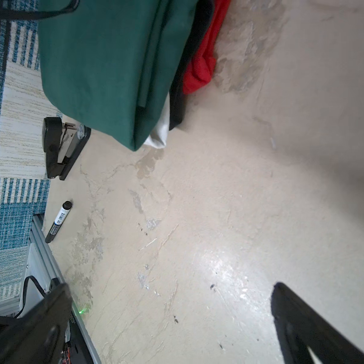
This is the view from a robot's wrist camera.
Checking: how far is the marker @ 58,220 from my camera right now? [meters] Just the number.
0.430

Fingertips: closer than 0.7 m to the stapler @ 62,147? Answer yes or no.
Yes.

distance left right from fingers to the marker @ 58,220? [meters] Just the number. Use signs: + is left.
0.230

